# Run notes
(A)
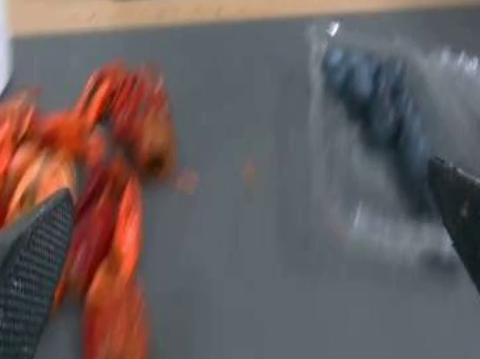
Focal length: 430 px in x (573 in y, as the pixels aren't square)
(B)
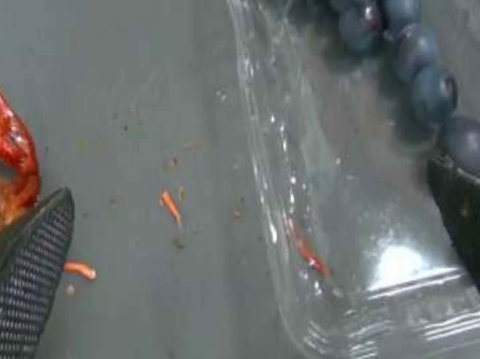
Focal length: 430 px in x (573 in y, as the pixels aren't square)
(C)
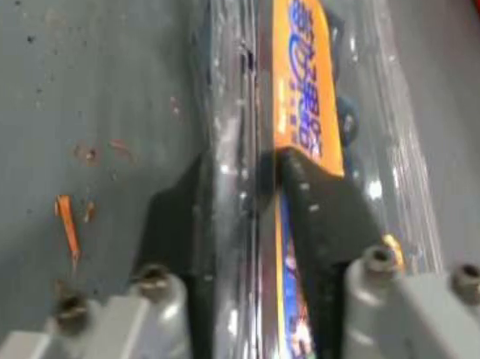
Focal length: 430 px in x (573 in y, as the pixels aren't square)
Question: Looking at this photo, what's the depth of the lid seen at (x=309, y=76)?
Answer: 159 millimetres.

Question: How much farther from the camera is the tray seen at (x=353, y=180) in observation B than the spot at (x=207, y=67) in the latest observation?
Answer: 48 millimetres.

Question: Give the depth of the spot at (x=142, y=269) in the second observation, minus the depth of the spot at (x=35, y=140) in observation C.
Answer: 69 millimetres.

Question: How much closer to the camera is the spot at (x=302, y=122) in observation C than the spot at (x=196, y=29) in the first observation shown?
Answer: 315 millimetres.

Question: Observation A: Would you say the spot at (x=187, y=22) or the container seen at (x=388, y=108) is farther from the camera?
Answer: The spot at (x=187, y=22).

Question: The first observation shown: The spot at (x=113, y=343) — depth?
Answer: 187 millimetres.

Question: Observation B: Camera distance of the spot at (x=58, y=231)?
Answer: 110 millimetres.

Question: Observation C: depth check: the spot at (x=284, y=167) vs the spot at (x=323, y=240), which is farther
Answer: The spot at (x=284, y=167).

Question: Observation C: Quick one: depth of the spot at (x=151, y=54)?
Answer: 157 millimetres.

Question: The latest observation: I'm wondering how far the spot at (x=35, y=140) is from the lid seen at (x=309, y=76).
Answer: 96 millimetres.

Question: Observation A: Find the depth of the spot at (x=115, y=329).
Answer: 190 millimetres.

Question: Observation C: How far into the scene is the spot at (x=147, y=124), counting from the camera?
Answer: 148 millimetres.

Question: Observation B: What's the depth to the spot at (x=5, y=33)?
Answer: 272 millimetres.

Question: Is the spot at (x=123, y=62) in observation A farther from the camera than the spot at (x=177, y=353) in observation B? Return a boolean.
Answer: True

